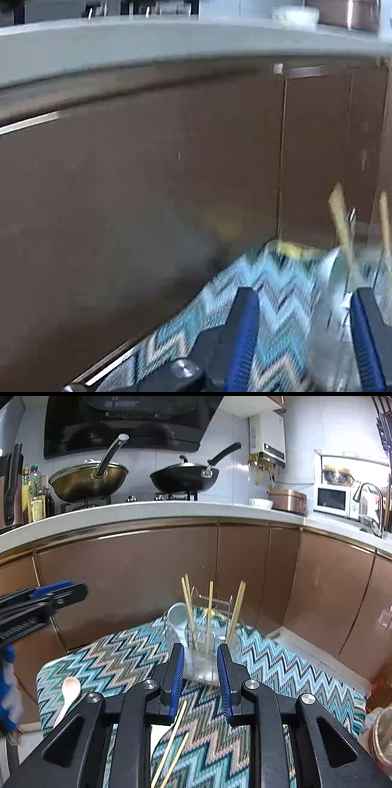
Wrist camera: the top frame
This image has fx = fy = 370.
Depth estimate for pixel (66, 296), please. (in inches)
14.9 in from the camera.

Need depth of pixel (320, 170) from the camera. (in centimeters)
Roughly 76.5 cm from the viewpoint.

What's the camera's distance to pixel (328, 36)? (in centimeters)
Maybe 62.1 cm.

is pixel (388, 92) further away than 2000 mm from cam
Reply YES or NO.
NO.

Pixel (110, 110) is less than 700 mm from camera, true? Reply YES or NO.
YES.

